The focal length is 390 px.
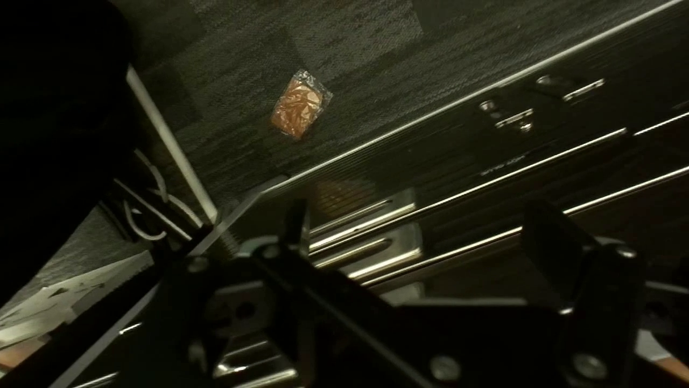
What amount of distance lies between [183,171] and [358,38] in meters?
0.684

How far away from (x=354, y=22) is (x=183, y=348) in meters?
1.126

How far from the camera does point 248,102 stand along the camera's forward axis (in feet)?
3.934

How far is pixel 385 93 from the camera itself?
1136mm

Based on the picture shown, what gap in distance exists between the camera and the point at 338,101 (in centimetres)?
116.1

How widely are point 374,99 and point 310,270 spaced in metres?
1.091

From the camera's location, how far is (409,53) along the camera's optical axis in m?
1.090

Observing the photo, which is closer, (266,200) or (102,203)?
(266,200)

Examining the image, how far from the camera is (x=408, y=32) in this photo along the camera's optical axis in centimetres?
107.3

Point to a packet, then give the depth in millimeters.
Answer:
(300, 105), 1181 millimeters

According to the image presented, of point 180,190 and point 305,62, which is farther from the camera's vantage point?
point 180,190

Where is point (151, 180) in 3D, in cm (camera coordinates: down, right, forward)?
(-4.9, -64.5, 130.5)

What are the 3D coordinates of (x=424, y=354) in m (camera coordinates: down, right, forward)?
(0.028, 0.014, 0.069)

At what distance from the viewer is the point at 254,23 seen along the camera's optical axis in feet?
3.671

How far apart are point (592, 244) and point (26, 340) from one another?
168.0 centimetres

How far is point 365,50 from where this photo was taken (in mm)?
1104

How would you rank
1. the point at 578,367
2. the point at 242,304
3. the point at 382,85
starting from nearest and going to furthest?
the point at 578,367 → the point at 242,304 → the point at 382,85

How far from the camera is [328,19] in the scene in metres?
1.090
